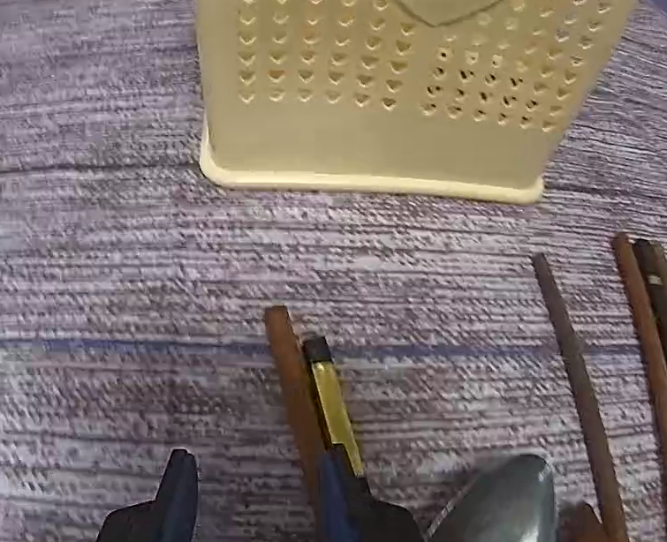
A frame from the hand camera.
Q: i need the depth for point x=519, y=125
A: 6.8 in
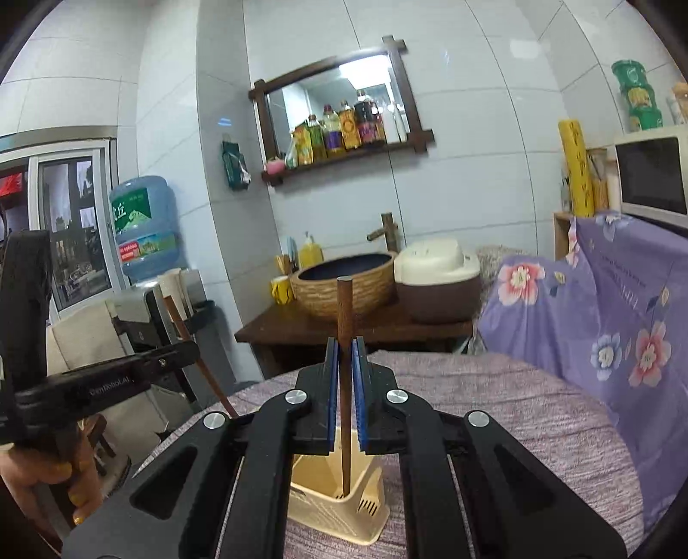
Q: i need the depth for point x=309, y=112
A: 40.7 in
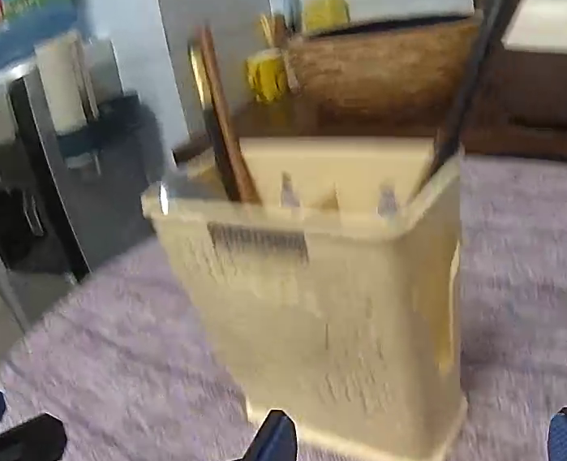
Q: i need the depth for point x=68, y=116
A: 33.0 in
